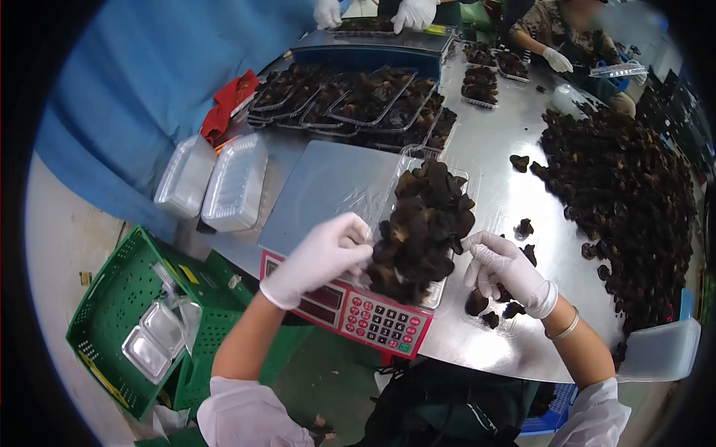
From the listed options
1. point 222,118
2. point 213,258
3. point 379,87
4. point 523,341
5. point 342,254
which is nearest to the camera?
point 342,254

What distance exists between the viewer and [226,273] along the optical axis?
0.807 m

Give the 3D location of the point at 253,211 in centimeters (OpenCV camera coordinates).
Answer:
(-27.1, -3.6, 46.0)

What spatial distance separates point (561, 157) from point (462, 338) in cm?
51.2

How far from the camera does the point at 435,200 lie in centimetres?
28.9

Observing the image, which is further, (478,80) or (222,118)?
(222,118)

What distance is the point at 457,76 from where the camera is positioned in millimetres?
604

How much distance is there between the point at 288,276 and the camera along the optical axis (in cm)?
23.1

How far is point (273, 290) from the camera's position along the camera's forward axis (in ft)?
0.735

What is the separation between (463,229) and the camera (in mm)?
286

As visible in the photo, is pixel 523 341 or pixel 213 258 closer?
pixel 523 341

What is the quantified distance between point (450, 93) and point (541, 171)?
1.135 ft

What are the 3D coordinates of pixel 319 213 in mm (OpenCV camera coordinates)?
(-84, -22, 344)

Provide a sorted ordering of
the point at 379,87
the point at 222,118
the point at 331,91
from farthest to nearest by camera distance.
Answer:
the point at 222,118, the point at 331,91, the point at 379,87

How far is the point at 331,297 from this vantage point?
34.0cm

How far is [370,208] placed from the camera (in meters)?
0.339

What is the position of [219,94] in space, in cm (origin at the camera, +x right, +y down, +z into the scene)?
(-61.4, -52.6, 63.8)

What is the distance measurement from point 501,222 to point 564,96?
615mm

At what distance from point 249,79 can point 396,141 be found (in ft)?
2.488

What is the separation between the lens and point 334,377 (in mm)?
1053

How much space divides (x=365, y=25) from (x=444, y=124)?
0.408 metres

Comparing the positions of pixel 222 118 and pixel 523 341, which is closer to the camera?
pixel 523 341

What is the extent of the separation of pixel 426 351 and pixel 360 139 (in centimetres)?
45.7
